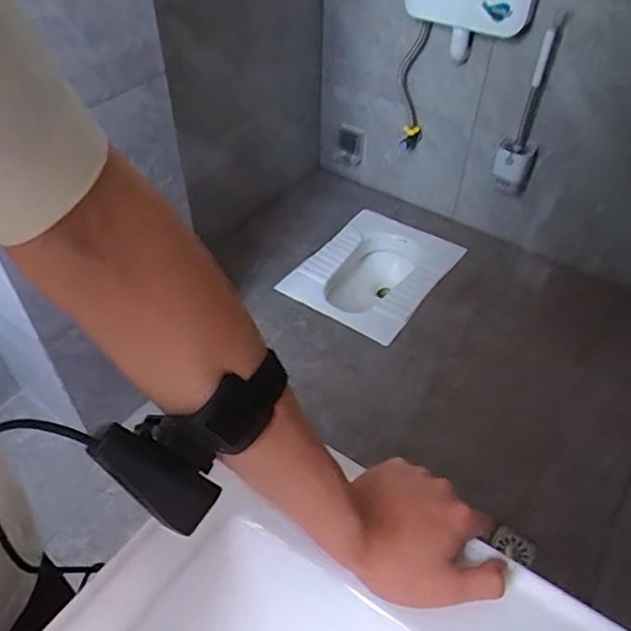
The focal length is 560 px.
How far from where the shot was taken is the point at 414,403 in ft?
4.947

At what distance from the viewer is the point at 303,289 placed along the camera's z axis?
1.575 m

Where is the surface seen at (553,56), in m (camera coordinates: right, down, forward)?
(0.454, -0.495, 1.072)

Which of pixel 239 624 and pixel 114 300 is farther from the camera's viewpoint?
pixel 239 624

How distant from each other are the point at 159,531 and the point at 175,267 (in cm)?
23.8

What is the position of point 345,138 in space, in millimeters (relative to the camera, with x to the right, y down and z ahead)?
(88, -515, 1630)

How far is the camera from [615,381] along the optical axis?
1356 mm

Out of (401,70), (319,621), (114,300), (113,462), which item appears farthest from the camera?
(401,70)

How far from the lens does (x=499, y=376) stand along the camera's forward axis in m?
1.451

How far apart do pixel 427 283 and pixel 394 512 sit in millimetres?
1362

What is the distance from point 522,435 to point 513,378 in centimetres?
14.9

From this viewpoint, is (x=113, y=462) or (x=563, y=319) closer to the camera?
(x=113, y=462)

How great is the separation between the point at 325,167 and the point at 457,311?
60.2cm

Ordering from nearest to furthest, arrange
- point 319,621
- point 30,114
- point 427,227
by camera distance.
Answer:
point 30,114
point 319,621
point 427,227

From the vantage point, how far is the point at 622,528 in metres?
1.359

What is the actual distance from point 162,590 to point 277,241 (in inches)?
49.85

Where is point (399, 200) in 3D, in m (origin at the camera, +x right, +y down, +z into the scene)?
(0.257, -0.351, 1.714)

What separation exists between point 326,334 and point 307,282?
0.171 m

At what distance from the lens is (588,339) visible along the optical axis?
4.607 feet

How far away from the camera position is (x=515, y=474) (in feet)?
4.784

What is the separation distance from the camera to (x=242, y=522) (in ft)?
1.321

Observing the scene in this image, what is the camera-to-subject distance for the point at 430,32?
1.184 metres

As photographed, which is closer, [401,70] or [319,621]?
[319,621]
